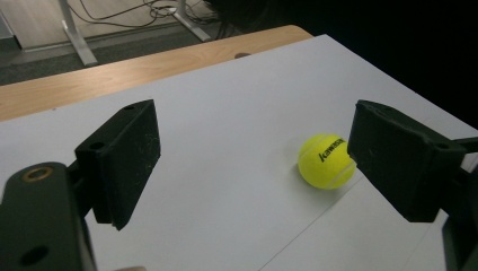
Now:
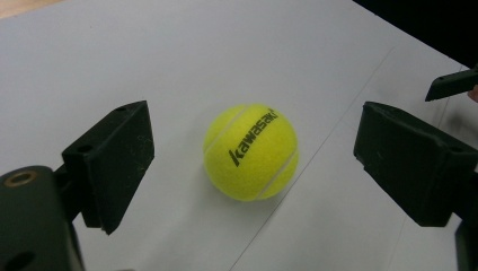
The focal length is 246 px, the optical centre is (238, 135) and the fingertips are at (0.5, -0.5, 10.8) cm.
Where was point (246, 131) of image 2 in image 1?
[329, 144]
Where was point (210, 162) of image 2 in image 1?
[304, 160]
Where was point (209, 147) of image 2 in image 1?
[305, 152]
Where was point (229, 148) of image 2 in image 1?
[319, 152]
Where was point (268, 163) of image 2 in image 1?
[340, 162]
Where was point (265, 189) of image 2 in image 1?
[336, 178]
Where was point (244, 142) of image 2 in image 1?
[327, 150]
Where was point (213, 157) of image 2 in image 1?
[308, 157]
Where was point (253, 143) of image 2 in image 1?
[332, 151]
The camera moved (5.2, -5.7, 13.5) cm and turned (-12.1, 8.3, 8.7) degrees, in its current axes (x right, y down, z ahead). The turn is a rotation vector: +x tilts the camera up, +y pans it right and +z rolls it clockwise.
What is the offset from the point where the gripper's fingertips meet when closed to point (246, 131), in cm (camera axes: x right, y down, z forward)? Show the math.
Same point in image 1: (329, 144)
Lens distortion: small
With the camera's turn undone = (329, 144) rotated by (12.1, -8.3, -8.7) degrees = (288, 81)
Disparity in y = 81 - 131 = -50 px
Pixels from centre = 81 - 135 = -54 px
Depth = (focal length * move down - pixels from centre * move ahead) / disparity = (246 * (-5.7) - (-54) * 13.5) / (-50) = (-1402.2 - (-729)) / (-50) = -673.2 / (-50) = 13.5 cm
Right of the camera = (x - centre x) * depth / focal length = (246 - 238) * 13.5 / 246 = 0.4 cm
Down from the camera = (y - centre y) * depth / focal length = (131 - 135) * 13.5 / 246 = -0.2 cm
From the fingertips = (right, down, depth) - fingertips = (0.4, -0.2, 13.5) - (0.5, -0.5, 10.8) = (-0.1, 0.3, 2.7) cm
Between the fingers? no
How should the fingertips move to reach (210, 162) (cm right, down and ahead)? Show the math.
Same point in image 1: (304, 160)
Lens distortion: small
With the camera's turn undone = (304, 160) rotated by (12.1, -8.3, -8.7) degrees = (266, 101)
Disparity in y = 101 - 162 = -61 px
Pixels from centre = 101 - 135 = -34 px
Depth = (focal length * move down - pixels from centre * move ahead) / disparity = (246 * (-5.7) - (-34) * 13.5) / (-61) = (-1402.2 - (-459)) / (-61) = -943.2 / (-61) = 15.5 cm
Right of the camera = (x - centre x) * depth / focal length = (210 - 238) * 15.5 / 246 = -1.8 cm
Down from the camera = (y - centre y) * depth / focal length = (162 - 135) * 15.5 / 246 = 1.7 cm
From the fingertips = (right, down, depth) - fingertips = (-1.8, 1.7, 15.5) - (0.5, -0.5, 10.8) = (-2.3, 2.2, 4.7) cm
Between the fingers? no
